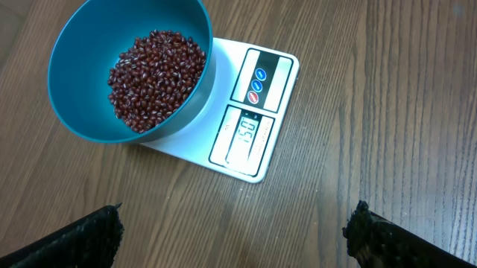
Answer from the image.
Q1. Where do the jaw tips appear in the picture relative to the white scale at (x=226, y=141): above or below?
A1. The jaw tips appear below the white scale at (x=226, y=141) in the picture.

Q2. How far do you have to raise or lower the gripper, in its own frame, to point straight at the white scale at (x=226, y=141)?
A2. The TCP, moving up or down in the tool frame to center on the white scale at (x=226, y=141), needs to go 5.2cm down.

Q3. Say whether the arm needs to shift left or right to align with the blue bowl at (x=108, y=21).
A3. The lateral correction needed for the blue bowl at (x=108, y=21) is to the left.

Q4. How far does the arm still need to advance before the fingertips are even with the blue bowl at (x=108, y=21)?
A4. The approach-axis offset between the TCP and the blue bowl at (x=108, y=21) is 22.0cm.

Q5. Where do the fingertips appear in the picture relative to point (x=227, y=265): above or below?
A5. The fingertips appear above point (x=227, y=265) in the picture.

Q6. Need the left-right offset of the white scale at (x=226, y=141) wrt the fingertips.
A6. The TCP must translate sideways to align with the white scale at (x=226, y=141), by 1.4cm to the left.

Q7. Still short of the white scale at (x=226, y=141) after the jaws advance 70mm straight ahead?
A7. yes

